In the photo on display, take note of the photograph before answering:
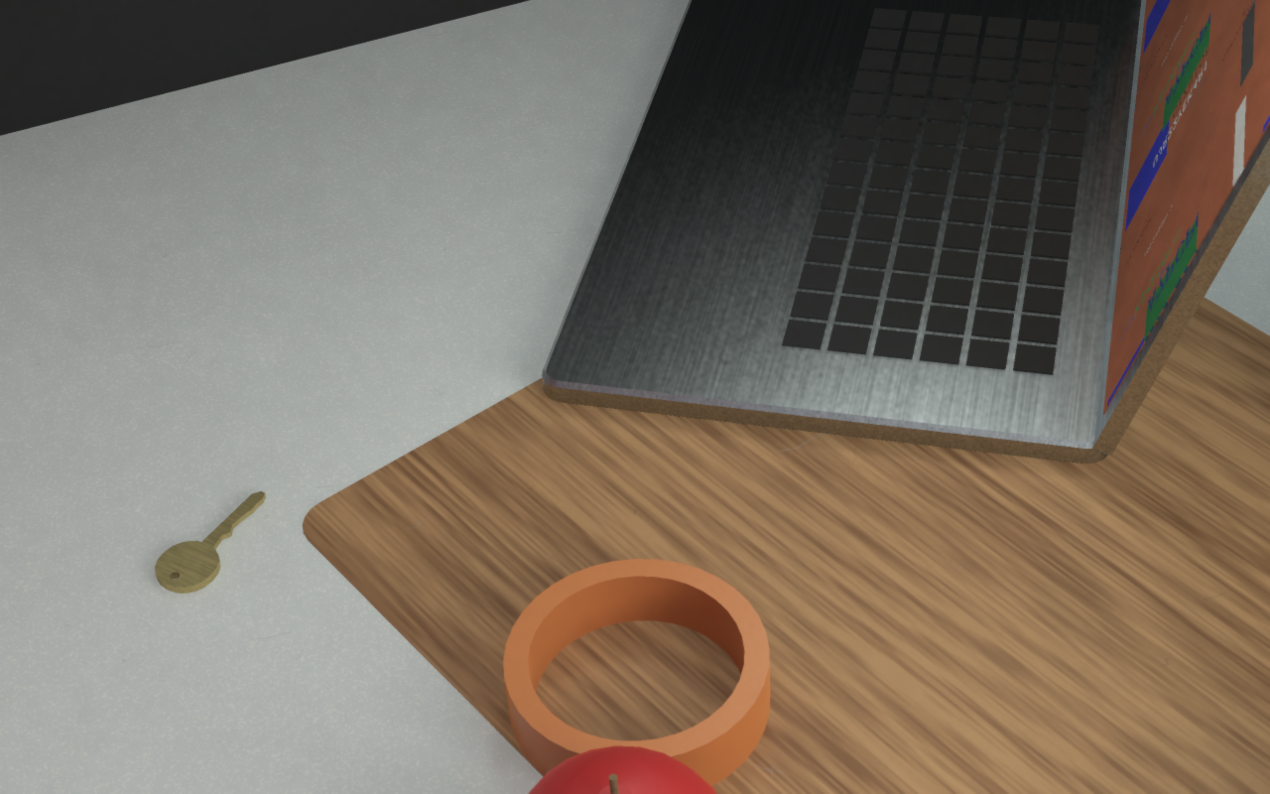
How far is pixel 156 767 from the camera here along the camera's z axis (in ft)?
2.459

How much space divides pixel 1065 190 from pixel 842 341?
0.144 meters

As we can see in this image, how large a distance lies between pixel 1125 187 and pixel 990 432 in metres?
0.167

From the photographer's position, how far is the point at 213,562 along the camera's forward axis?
0.818 metres

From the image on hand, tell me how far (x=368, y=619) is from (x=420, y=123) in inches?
12.80

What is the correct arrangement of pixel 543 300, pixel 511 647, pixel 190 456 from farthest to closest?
pixel 543 300 > pixel 190 456 > pixel 511 647

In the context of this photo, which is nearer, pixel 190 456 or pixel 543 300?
pixel 190 456

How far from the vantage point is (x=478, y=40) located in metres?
1.092

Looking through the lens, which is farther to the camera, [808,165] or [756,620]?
[808,165]

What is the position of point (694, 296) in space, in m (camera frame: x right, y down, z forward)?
(0.025, -0.043, 0.909)

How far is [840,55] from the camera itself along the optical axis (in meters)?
1.041

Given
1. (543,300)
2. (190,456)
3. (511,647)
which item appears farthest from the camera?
(543,300)

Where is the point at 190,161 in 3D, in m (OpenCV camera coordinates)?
(-0.215, -0.114, 1.025)

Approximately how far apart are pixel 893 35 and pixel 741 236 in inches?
6.90

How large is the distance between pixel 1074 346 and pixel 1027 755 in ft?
0.673

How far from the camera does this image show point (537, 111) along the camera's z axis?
1.041 metres

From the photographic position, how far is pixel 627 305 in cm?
90.7

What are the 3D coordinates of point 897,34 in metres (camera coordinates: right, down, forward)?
(0.130, -0.179, 1.050)

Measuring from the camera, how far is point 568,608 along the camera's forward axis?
0.770m

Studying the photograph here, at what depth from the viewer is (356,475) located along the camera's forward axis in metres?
0.855

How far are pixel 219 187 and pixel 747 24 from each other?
0.274 m

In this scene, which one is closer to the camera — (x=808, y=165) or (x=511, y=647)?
(x=511, y=647)

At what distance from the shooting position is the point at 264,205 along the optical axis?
995mm
